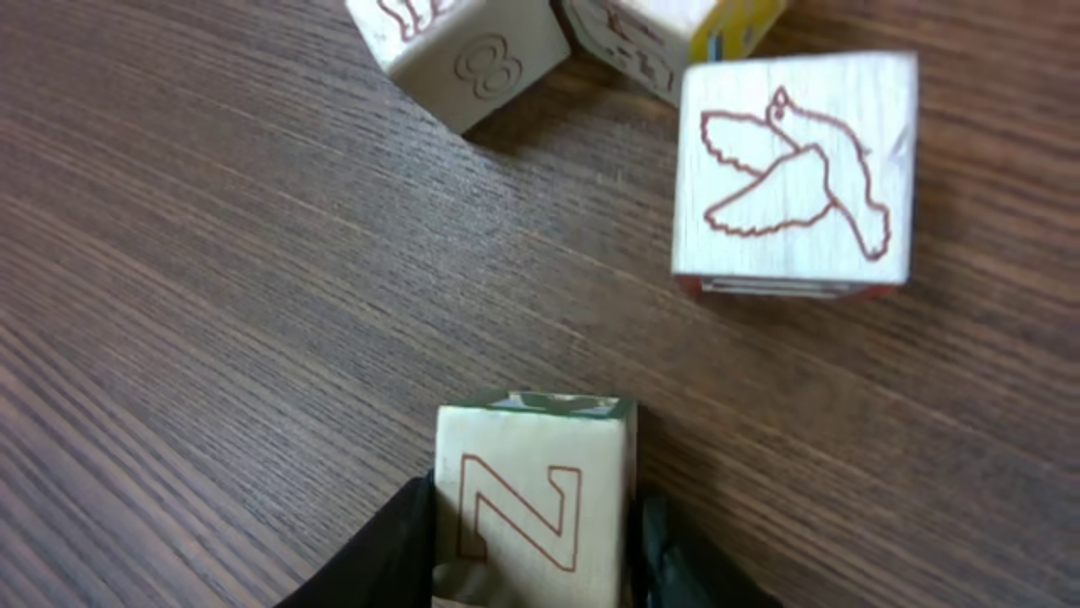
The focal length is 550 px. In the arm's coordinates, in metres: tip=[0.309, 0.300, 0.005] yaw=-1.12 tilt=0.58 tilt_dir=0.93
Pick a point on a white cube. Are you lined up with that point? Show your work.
White cube: pixel (534, 450)
Where the gripper would land: (533, 504)
Offset right in the image ~ 0.004 m
Offset up in the image ~ 0.010 m
Image right, in the arm's axes = (cos(yaw), sin(yaw)) = (cos(-1.12), sin(-1.12)) = (0.436, -0.900)
Image up, in the arm's axes = (-sin(yaw), cos(yaw)) = (0.900, 0.436)
Move = offset right * image right + offset up * image up = 0.004 * (0.436, -0.900) + 0.010 * (0.900, 0.436) = (0.011, 0.001) m
New position = tip + move = (0.309, 0.300) + (0.011, 0.001) = (0.320, 0.301) m
Distance to move = sqrt(0.011**2 + 0.001**2) = 0.011 m
Lined up (within 0.02 m)? 0.011 < 0.02, so yes
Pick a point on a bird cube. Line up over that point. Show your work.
Bird cube: pixel (797, 129)
Where the gripper would land: (533, 504)
Offset right in the image ~ 0.041 m
Offset up in the image ~ 0.056 m
Image right, in the arm's axes = (cos(yaw), sin(yaw)) = (cos(-1.12), sin(-1.12)) = (0.436, -0.900)
Image up, in the arm's axes = (-sin(yaw), cos(yaw)) = (0.900, 0.436)
Move = offset right * image right + offset up * image up = 0.041 * (0.436, -0.900) + 0.056 * (0.900, 0.436) = (0.068, -0.012) m
New position = tip + move = (0.309, 0.300) + (0.068, -0.012) = (0.377, 0.288) m
Distance to move = sqrt(0.068**2 + (-0.012)**2) = 0.069 m
Lined up before the move (within 0.02 m)? 0.069 >= 0.02, so no
